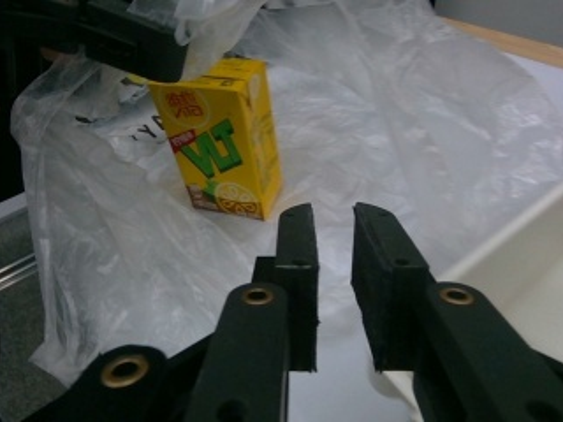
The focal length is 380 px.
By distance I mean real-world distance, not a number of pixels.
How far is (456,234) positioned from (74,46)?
239 millimetres

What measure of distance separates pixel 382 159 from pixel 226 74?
0.503 feet

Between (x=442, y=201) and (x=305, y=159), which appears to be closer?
(x=442, y=201)

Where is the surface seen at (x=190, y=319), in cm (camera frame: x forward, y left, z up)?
(23.2, 5.4, -6.5)

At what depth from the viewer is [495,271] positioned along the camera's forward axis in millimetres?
159

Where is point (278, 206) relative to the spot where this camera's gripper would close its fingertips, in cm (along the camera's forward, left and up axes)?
(18.5, 1.6, 1.2)

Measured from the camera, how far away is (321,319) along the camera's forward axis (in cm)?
21.7

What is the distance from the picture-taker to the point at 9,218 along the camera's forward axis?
1.331 m

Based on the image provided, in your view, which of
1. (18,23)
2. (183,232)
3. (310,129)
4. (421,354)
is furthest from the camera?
(310,129)

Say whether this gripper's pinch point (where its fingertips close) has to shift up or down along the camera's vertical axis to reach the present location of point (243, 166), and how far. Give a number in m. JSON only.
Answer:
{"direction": "up", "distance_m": 0.038}

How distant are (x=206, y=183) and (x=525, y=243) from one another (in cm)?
20.5

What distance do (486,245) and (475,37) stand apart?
0.442 metres

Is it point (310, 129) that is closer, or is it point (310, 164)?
point (310, 164)

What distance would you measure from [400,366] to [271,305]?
0.112 feet

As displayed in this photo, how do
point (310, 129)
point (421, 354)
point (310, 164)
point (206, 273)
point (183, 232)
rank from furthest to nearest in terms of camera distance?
1. point (310, 129)
2. point (310, 164)
3. point (183, 232)
4. point (206, 273)
5. point (421, 354)

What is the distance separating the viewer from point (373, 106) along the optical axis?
1.243 ft

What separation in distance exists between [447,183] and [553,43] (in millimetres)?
1317

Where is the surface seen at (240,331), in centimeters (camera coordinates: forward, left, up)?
(6.1, 0.6, -1.9)

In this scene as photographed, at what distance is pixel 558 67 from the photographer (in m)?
0.387

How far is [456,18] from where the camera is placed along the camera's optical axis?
141.3cm

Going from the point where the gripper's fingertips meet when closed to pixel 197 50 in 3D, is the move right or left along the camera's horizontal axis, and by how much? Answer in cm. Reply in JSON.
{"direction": "left", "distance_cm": 5.2}

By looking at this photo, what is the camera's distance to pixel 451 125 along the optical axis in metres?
0.341

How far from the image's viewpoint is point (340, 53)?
465mm

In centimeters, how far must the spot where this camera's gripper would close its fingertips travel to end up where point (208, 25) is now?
11.6

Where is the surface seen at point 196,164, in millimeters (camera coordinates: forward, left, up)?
(274, 60, 33)

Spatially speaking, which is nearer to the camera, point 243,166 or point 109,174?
point 243,166

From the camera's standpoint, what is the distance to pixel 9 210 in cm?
138.2
